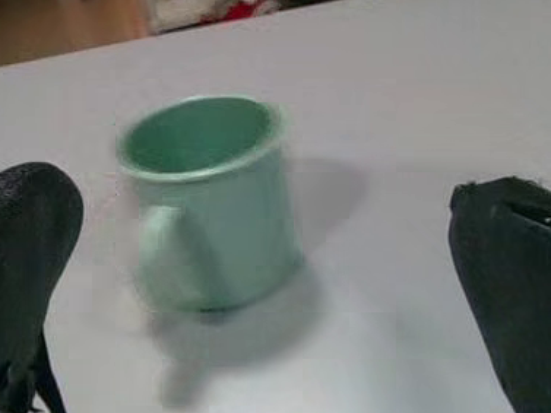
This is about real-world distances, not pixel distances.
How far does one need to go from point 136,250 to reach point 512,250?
17.7cm

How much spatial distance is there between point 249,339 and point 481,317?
0.18 metres

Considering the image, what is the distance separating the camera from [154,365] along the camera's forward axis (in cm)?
26.2

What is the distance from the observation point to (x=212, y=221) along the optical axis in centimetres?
24.7

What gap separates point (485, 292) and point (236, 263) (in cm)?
17.7

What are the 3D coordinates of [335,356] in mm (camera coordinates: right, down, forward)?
(24, 61, 253)

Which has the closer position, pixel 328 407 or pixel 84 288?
pixel 328 407

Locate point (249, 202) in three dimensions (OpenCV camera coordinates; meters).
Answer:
(-0.011, -0.002, 0.252)

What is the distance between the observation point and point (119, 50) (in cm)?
63.5

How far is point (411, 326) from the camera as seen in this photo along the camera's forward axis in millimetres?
261

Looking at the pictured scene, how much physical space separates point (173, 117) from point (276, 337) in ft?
0.40

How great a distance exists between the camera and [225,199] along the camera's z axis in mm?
244

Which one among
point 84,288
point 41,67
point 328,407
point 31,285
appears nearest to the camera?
point 31,285

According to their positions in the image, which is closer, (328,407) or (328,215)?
(328,407)

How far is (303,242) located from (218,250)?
7.0cm

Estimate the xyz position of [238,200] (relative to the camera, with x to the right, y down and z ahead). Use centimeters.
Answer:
(-1.5, -0.2, 24.8)

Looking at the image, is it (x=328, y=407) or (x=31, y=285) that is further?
(x=328, y=407)

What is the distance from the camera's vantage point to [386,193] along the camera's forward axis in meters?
0.34

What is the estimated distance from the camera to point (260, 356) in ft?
0.85

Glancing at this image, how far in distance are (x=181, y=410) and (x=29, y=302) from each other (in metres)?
0.18

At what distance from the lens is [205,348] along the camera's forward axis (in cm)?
26.7

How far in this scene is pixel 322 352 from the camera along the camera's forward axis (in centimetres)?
25.6

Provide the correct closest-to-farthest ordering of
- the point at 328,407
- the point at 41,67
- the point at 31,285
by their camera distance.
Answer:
1. the point at 31,285
2. the point at 328,407
3. the point at 41,67
